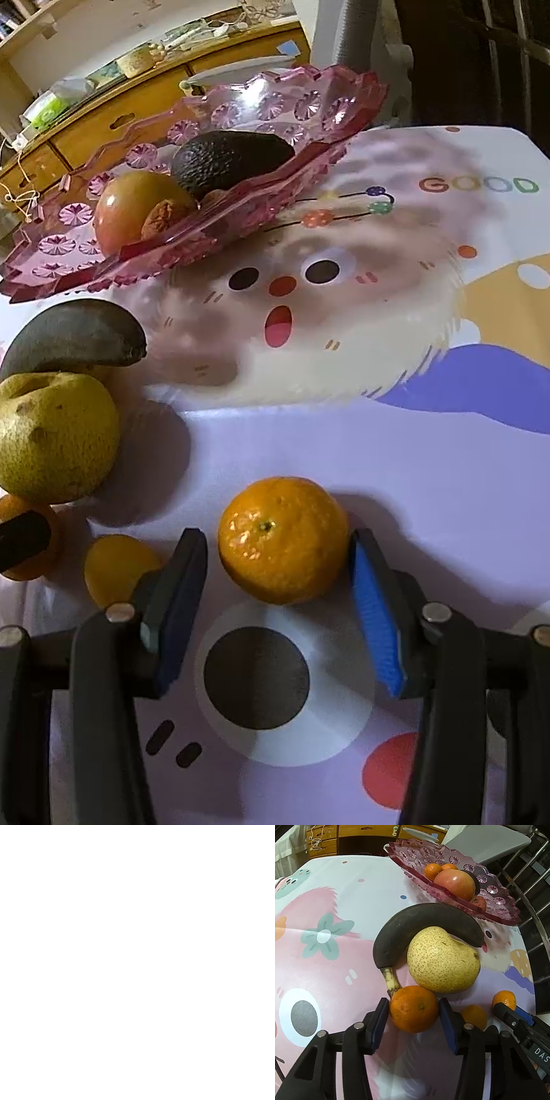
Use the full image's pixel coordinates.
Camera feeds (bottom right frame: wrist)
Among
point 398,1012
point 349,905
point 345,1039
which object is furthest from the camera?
point 349,905

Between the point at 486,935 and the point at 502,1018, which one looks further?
the point at 486,935

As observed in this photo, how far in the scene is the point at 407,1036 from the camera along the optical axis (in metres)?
0.121

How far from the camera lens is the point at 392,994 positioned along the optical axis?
0.128 metres

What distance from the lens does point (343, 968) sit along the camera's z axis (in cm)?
13.1

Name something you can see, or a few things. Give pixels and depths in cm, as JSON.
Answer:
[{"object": "apple", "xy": [455, 883], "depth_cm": 15.5}, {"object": "pear", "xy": [442, 960], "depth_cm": 9.9}, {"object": "patterned cloth", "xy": [328, 888], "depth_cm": 17.0}, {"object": "blackened banana", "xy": [423, 920], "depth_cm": 12.3}, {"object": "small reddish fruit", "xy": [479, 902], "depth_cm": 16.5}, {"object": "pink dish", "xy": [493, 895], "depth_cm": 23.3}]

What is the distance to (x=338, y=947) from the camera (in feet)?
0.453

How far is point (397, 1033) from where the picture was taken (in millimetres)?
120

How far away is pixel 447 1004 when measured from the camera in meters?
0.105

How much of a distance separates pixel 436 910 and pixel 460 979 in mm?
71

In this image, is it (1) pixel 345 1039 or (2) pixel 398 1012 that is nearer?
(1) pixel 345 1039

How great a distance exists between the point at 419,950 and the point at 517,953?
0.909 feet

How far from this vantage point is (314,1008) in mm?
105

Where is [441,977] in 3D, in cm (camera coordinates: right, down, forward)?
(2.3, 1.2, 10.2)

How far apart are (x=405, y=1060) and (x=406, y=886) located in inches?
10.32

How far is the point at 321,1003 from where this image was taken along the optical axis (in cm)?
11.0

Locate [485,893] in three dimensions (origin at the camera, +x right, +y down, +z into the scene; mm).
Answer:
(174, -167, 243)

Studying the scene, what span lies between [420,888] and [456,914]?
0.427ft
